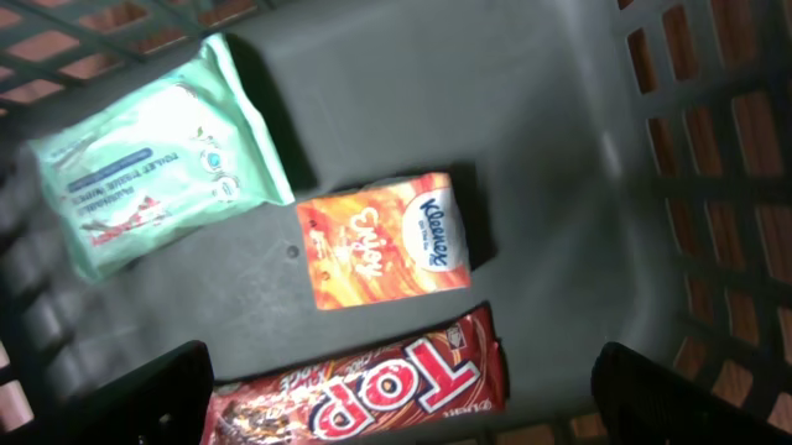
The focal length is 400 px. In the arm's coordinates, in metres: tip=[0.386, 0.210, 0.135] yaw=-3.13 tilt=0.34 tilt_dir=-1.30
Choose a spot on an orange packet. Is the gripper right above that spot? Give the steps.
Orange packet: pixel (384, 233)
Where the gripper would land: (414, 273)
Error right in the image ≈ -0.014 m
Error up in the image ≈ 0.018 m
Image right, in the arm's axes = (cos(yaw), sin(yaw)) = (cos(-3.13), sin(-3.13)) = (-1.000, -0.012)
Image up, in the arm's axes = (-sin(yaw), cos(yaw)) = (0.012, -1.000)
Move = error right × image right + error up × image up = -0.014 × (-1.000, -0.012) + 0.018 × (0.012, -1.000) = (0.014, -0.018) m
Target = tip + move = (0.386, 0.210) + (0.014, -0.018) = (0.400, 0.192) m
Length of the move = √(0.014² + (-0.018)²) = 0.023 m
Lined up (within 0.02 m)? 0.023 ≥ 0.02, so no
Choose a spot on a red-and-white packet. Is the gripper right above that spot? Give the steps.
Red-and-white packet: pixel (425, 378)
Where the gripper would land: (414, 273)
Error right in the image ≈ 0.006 m
Error up in the image ≈ -0.056 m
Image right, in the arm's axes = (cos(yaw), sin(yaw)) = (cos(-3.13), sin(-3.13)) = (-1.000, -0.012)
Image up, in the arm's axes = (-sin(yaw), cos(yaw)) = (0.012, -1.000)
Move = error right × image right + error up × image up = 0.006 × (-1.000, -0.012) + (-0.056) × (0.012, -1.000) = (-0.007, 0.056) m
Target = tip + move = (0.386, 0.210) + (-0.007, 0.056) = (0.379, 0.266) m
Length of the move = √((-0.007)² + 0.056²) = 0.056 m
Lined up (within 0.02 m)? 0.056 ≥ 0.02, so no
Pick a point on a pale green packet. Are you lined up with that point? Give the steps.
Pale green packet: pixel (163, 166)
Where the gripper would land: (414, 273)
Error right in the image ≈ -0.121 m
Error up in the image ≈ 0.046 m
Image right, in the arm's axes = (cos(yaw), sin(yaw)) = (cos(-3.13), sin(-3.13)) = (-1.000, -0.012)
Image up, in the arm's axes = (-sin(yaw), cos(yaw)) = (0.012, -1.000)
Move = error right × image right + error up × image up = -0.121 × (-1.000, -0.012) + 0.046 × (0.012, -1.000) = (0.122, -0.045) m
Target = tip + move = (0.386, 0.210) + (0.122, -0.045) = (0.508, 0.165) m
Length of the move = √(0.122² + (-0.045)²) = 0.130 m
Lined up (within 0.02 m)? 0.130 ≥ 0.02, so no
